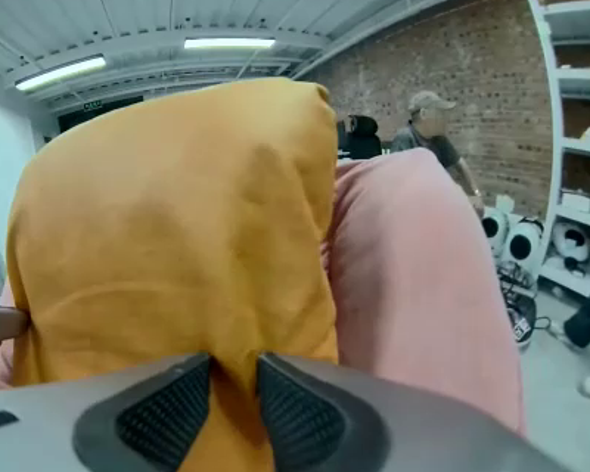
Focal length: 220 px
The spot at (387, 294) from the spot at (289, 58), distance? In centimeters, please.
Just about 478.5 centimeters.

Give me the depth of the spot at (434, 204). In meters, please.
About 0.201 meters.

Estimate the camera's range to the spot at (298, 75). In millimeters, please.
The depth is 4045 millimeters.

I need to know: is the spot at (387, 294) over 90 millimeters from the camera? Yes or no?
Yes

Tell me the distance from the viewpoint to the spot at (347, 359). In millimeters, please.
Maybe 191 millimeters.

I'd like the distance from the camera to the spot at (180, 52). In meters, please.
Estimated at 2.579 meters.

